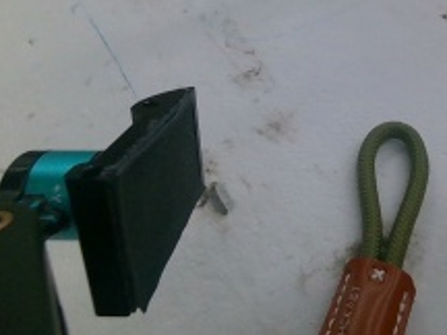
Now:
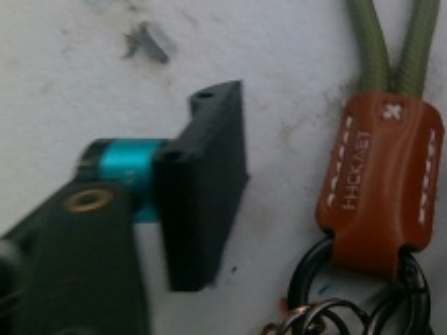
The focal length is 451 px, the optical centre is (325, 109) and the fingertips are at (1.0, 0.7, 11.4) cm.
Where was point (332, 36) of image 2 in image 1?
[344, 208]
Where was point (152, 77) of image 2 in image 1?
[214, 224]
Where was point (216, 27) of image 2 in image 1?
[263, 192]
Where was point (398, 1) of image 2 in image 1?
[396, 185]
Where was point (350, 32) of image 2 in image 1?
[358, 206]
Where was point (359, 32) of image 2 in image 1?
[363, 206]
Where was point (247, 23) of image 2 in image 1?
[285, 191]
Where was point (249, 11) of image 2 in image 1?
[288, 182]
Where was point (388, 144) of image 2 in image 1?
[372, 299]
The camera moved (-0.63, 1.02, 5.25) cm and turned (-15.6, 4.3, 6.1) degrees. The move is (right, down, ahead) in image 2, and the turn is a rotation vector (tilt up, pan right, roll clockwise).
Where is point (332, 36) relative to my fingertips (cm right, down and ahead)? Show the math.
Same point in image 1: (344, 208)
Lens distortion: small
With the camera's turn undone = (344, 208) rotated by (15.6, -4.3, -6.1) degrees = (314, 83)
Disparity in y = 83 - 36 = 47 px
Pixels from centre = 83 - 109 = -26 px
Depth = (focal length * move down - pixels from centre * move ahead) / disparity = (451 * 1.02 - (-26) * 5.25) / 47 = (460.02 - (-136.5)) / 47 = 596.52 / 47 = 12.7 cm
Right of the camera = (x - centre x) * depth / focal length = (332 - 325) * 12.7 / 451 = 0.2 cm
Down from the camera = (y - centre y) * depth / focal length = (36 - 109) * 12.7 / 451 = -2.1 cm
From the fingertips = (right, down, depth) - fingertips = (0.2, -2.1, 12.7) - (1.0, 0.7, 11.4) = (-0.8, -2.8, 1.3) cm
Between the fingers? no
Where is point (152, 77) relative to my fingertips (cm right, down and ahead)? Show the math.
Same point in image 1: (214, 224)
Lens distortion: small
With the camera's turn undone = (214, 224) rotated by (15.6, -4.3, -6.1) degrees = (188, 113)
Disparity in x = 188 - 152 = 36 px
Pixels from centre = 188 - 325 = -137 px
Depth = (focal length * move right - pixels from centre * move ahead) / disparity = (451 * (-0.63) - (-137) * 5.25) / 36 = (-284.13 - (-719.25)) / 36 = 435.12 / 36 = 12.1 cm
Right of the camera = (x - centre x) * depth / focal length = (152 - 325) * 12.1 / 451 = -4.6 cm
Down from the camera = (y - centre y) * depth / focal length = (77 - 109) * 12.1 / 451 = -0.9 cm
From the fingertips = (right, down, depth) - fingertips = (-4.6, -0.9, 12.1) - (1.0, 0.7, 11.4) = (-5.6, -1.6, 0.7) cm
Between the fingers? no
